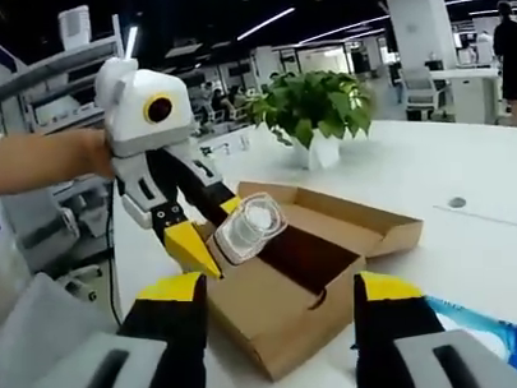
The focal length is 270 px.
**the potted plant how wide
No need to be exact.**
Approximately 29 centimeters

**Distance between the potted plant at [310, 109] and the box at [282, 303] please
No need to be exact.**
Approximately 51 centimeters

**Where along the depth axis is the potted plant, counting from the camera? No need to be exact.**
Approximately 72 centimeters

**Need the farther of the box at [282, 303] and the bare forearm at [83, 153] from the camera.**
The box

